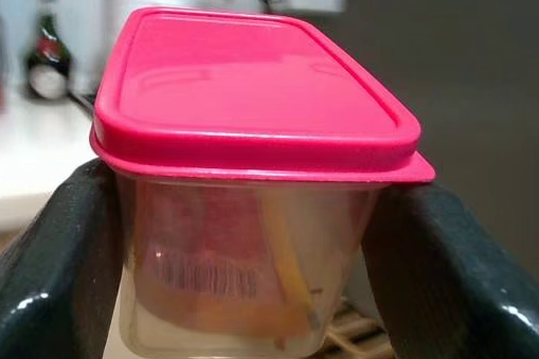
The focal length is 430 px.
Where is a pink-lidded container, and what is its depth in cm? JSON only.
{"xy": [251, 144], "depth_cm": 7.0}
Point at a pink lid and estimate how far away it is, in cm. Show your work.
Location: (211, 94)
Edges: (100, 89), (400, 104)
Size in the image = √((400 - 100)² + (104 - 89)²) = 300 px
True size ≈ 6.1 cm
Depth = focal length · true size / size in the image = 430 · 6.1 / 300 = 8.7 cm
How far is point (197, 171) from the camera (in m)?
0.071
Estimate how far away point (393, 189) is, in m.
0.081
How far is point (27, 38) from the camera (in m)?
0.914
